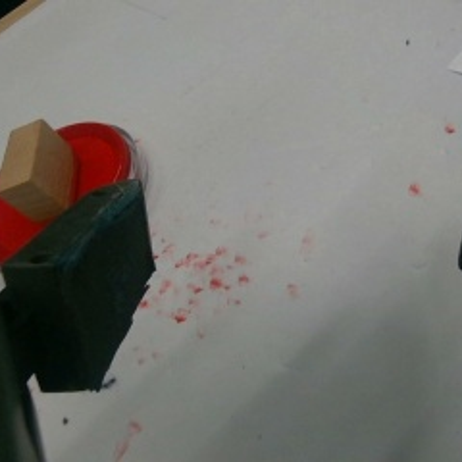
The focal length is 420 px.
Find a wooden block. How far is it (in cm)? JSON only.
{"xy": [37, 172], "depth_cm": 15.2}
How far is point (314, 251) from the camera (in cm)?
14.2
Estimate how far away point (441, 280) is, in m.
0.124
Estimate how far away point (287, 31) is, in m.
0.216
